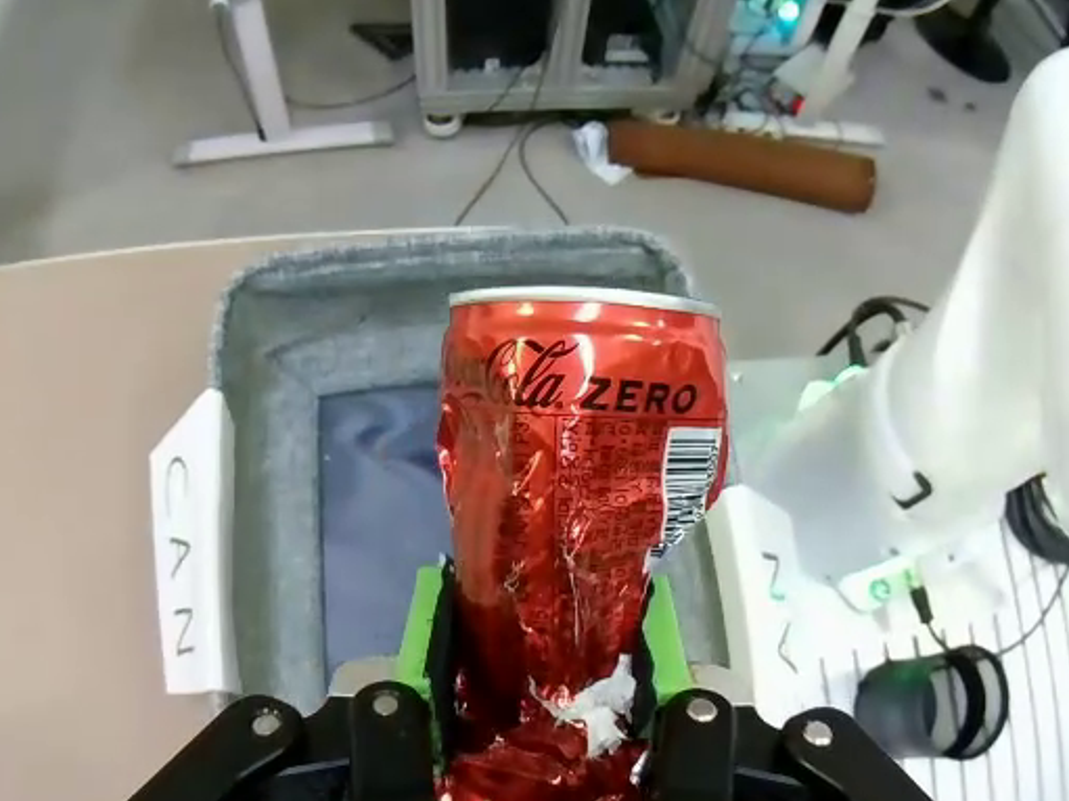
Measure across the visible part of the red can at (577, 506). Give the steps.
Actual size ≈ 4.5 cm
Edge pixels: (450, 510), (709, 503)
Size in pixels = √((709 − 450)² + (510 − 503)²) = 259 px
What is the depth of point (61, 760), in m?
0.351
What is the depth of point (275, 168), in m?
1.535
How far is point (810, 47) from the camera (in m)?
1.600
